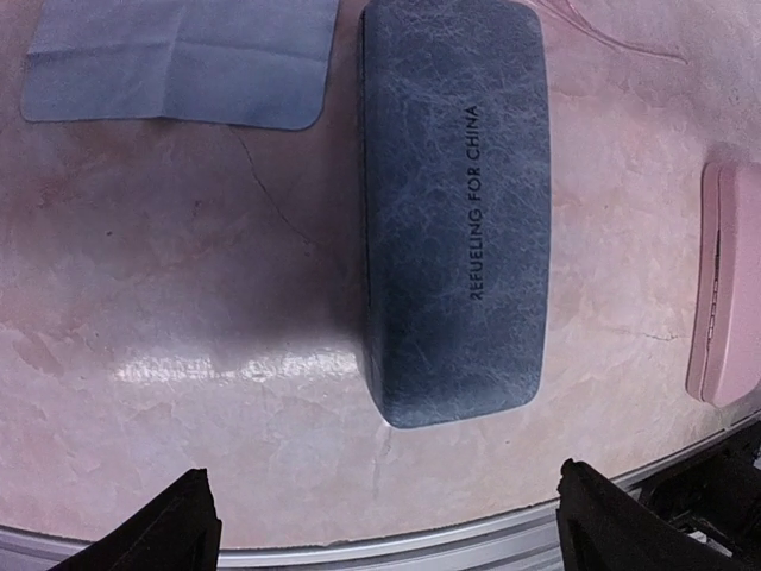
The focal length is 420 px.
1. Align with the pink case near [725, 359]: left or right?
right
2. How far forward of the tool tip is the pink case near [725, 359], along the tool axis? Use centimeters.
roughly 9.7 cm
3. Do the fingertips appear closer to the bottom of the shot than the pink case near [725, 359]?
yes
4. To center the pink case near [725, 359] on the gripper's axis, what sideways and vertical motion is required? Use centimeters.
21.9 cm to the right, 4.4 cm down
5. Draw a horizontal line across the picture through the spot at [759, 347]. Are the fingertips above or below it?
below
